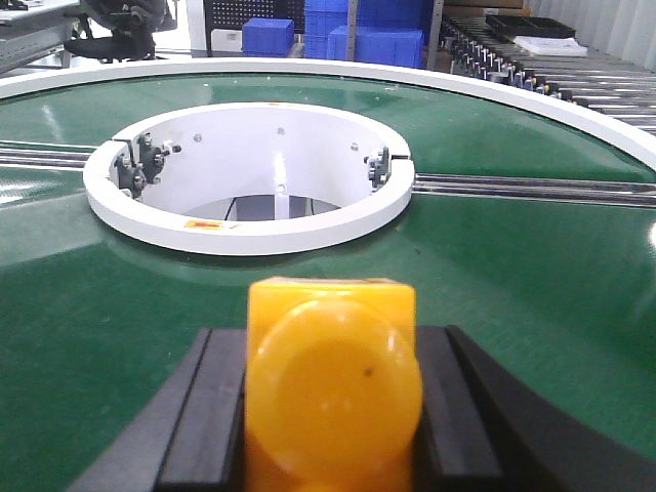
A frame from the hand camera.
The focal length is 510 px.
* **point (520, 171) z distance from camera:** 1.004 m
* **Euclidean distance point (625, 366) to point (519, 251):** 0.231 m
* **depth of point (345, 341):** 0.088 m
* **Euclidean distance point (231, 133) to point (21, 419):** 0.854 m
* **extra depth of point (519, 251) over point (237, 357):** 0.630 m
* **point (21, 419) depth (from camera):** 0.455 m
* **sensor-to-point (231, 133) distance:** 1.209 m
